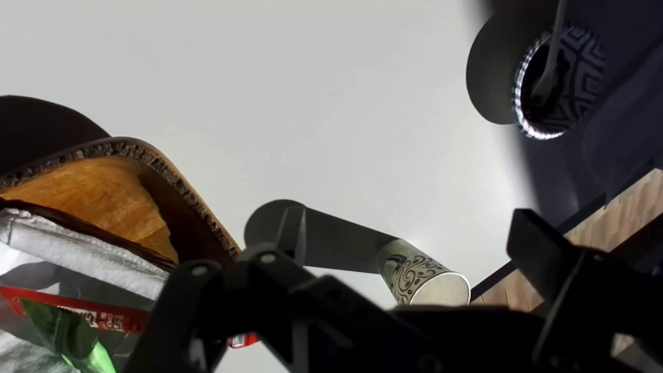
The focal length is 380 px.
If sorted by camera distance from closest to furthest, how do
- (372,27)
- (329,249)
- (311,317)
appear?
(311,317) → (372,27) → (329,249)

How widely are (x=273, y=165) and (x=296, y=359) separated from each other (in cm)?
34.9

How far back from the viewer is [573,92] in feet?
1.745

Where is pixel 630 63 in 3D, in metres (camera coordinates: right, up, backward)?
(0.443, 0.186, -0.570)

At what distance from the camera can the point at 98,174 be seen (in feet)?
1.208

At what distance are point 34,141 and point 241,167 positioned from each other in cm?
18.7

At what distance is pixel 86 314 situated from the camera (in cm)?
33.5

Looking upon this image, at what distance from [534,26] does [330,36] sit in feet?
0.917

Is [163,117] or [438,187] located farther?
[438,187]

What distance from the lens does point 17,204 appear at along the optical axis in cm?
31.6

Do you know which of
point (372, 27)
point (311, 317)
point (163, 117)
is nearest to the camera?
point (311, 317)

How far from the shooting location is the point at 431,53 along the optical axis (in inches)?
17.92

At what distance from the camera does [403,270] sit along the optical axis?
1.527 feet

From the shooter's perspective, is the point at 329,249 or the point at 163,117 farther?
the point at 329,249

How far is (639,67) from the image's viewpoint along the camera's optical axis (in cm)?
57.8

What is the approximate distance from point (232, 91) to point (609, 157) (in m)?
0.607

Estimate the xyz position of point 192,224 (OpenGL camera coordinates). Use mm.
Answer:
(-151, -39, -405)

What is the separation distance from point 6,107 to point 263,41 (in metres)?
0.234

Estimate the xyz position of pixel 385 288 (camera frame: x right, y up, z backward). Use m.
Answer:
(0.075, -0.148, -0.561)

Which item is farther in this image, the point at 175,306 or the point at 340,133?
the point at 340,133

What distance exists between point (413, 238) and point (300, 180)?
197 millimetres

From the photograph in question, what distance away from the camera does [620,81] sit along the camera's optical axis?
0.575 metres

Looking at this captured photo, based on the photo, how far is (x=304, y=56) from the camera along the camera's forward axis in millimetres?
406
